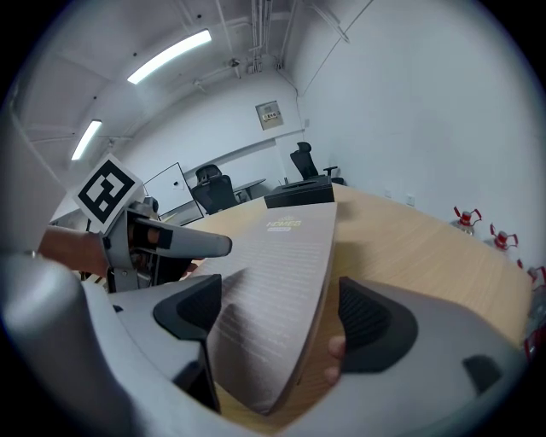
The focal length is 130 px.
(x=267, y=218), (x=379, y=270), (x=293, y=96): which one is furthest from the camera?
(x=293, y=96)

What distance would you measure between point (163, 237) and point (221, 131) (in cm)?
292.3

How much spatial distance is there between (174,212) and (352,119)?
3.899 m

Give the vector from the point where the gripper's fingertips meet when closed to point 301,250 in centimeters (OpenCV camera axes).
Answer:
(3.2, -1.4, 2.9)

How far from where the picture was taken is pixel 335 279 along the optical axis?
17.2 centimetres

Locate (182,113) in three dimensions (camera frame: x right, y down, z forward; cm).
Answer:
(-202.3, -215.9, 190.8)

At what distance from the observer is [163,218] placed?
2.637 m

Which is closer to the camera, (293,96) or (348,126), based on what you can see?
(348,126)

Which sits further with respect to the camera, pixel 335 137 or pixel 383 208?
pixel 335 137

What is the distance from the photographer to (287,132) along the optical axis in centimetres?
237.6

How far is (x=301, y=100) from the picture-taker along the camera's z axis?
196.9 centimetres

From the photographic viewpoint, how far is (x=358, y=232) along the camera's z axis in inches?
9.78

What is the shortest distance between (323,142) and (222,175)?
68.92 inches

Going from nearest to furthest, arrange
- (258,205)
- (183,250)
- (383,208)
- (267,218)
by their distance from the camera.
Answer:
(183,250) < (267,218) < (383,208) < (258,205)

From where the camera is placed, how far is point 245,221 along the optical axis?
518mm

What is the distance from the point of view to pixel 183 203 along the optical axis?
2.480 metres

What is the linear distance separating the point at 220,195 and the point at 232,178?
1409mm

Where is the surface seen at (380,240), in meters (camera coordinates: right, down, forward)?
(0.194, 0.049, 0.206)

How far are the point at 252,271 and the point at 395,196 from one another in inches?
60.34

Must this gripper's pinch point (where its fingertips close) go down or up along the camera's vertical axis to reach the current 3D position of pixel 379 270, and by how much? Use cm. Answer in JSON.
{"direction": "down", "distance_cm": 3.0}

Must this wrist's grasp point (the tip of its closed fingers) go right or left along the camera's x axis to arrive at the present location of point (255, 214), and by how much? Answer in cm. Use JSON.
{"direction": "left", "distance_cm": 9.4}

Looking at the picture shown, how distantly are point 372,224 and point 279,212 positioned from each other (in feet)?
0.696

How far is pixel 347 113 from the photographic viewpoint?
1184 millimetres

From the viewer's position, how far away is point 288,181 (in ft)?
9.137

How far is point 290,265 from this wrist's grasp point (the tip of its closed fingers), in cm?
2.3

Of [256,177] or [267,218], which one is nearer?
[267,218]

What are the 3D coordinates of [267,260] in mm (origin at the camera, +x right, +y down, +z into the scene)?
(-12, 50, 134)
